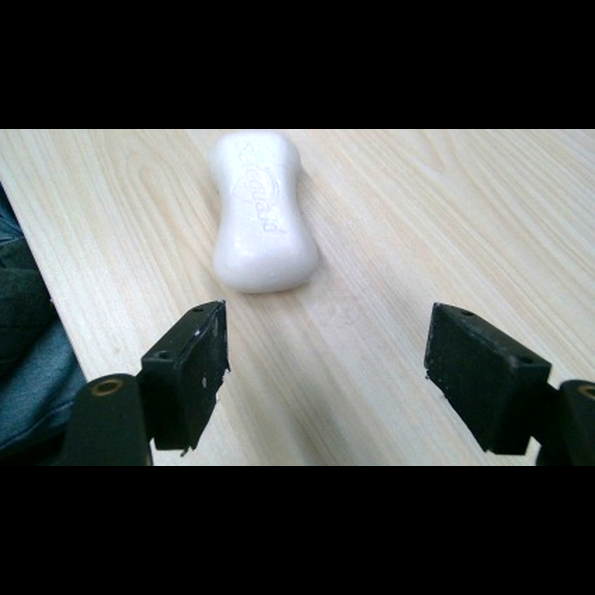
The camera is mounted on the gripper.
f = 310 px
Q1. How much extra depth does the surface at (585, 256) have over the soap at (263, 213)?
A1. Relative to the camera, the surface at (585, 256) is deeper than the soap at (263, 213) by 0.043 meters.

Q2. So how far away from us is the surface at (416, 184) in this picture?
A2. The surface at (416, 184) is at a depth of 0.196 meters.

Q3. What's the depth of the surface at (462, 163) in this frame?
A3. The camera sees the surface at (462, 163) at a depth of 0.205 meters.

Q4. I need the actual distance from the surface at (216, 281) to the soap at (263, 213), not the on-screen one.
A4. In the real scene, the surface at (216, 281) and the soap at (263, 213) are separated by 0.045 meters, point to point.

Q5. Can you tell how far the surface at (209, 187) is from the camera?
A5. The camera is separated from the surface at (209, 187) by 0.182 meters.

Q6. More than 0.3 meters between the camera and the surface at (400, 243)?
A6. no

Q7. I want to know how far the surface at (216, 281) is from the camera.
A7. The surface at (216, 281) sits 0.164 meters from the camera.

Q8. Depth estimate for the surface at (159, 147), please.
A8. The surface at (159, 147) is at a depth of 0.188 meters.

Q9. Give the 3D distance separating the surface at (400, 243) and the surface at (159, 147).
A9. The distance separating the surface at (400, 243) and the surface at (159, 147) is roughly 0.159 meters.

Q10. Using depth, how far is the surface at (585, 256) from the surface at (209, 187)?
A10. The distance of the surface at (585, 256) from the surface at (209, 187) is about 0.236 meters.

